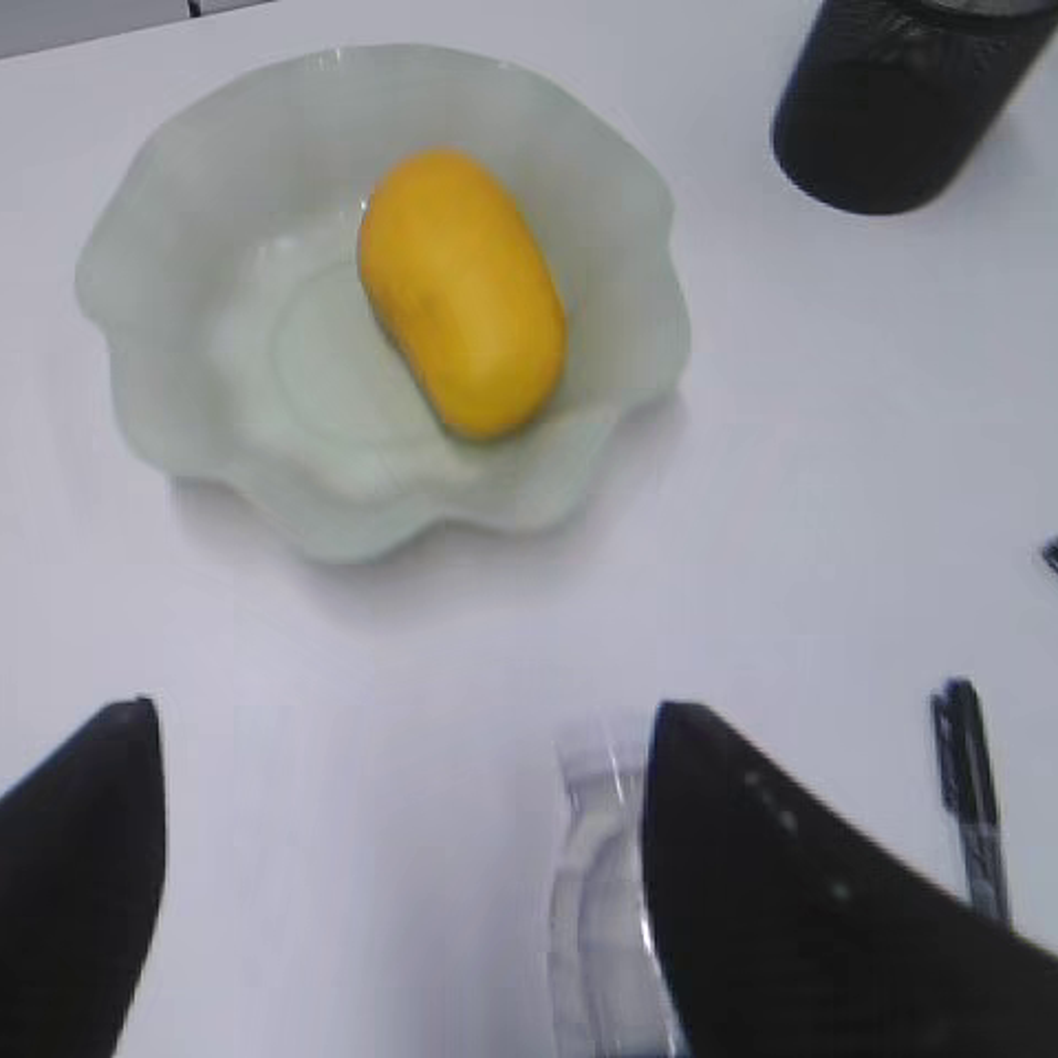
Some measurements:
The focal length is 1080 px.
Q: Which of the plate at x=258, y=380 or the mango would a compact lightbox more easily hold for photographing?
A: The mango.
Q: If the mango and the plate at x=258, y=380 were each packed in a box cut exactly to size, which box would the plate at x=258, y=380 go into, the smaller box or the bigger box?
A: The bigger box.
